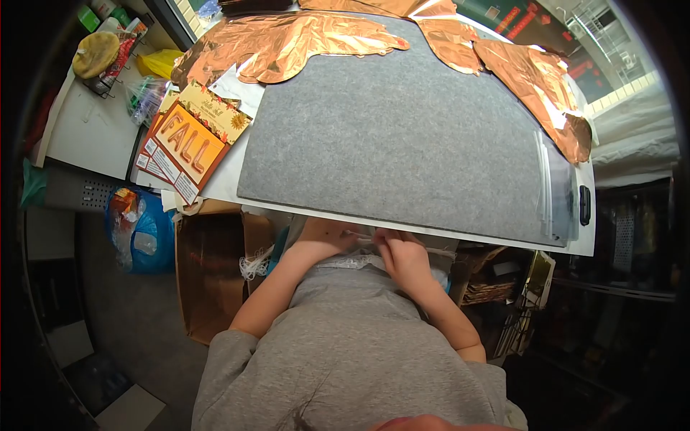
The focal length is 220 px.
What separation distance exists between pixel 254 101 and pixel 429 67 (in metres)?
0.311

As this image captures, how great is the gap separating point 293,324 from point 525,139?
1.748ft

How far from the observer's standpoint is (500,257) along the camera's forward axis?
1.996 ft

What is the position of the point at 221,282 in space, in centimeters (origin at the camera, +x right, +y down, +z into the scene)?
(-55.0, 29.4, 78.4)

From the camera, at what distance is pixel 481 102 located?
324 millimetres

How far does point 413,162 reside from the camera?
0.303m

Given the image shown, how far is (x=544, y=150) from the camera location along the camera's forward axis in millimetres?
327

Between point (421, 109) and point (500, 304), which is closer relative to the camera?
point (421, 109)

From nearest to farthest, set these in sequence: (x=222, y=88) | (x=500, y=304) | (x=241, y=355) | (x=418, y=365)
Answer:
1. (x=418, y=365)
2. (x=241, y=355)
3. (x=222, y=88)
4. (x=500, y=304)

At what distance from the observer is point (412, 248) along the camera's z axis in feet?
1.096

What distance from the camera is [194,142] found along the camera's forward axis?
0.279 m

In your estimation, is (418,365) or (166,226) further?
(166,226)

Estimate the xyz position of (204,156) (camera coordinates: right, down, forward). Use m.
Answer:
(-0.226, -0.087, 0.278)

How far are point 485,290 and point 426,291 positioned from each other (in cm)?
46.3

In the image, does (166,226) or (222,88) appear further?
(166,226)

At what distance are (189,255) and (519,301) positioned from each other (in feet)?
4.092

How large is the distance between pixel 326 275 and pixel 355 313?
11.8 cm

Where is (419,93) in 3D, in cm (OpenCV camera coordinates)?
(11.3, -19.7, 31.3)

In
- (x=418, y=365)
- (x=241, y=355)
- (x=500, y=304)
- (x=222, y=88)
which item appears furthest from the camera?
(x=500, y=304)

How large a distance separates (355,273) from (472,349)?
0.984 ft

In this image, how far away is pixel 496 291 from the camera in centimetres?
62.1

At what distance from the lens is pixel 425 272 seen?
0.343 metres

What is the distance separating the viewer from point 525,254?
60.2 centimetres
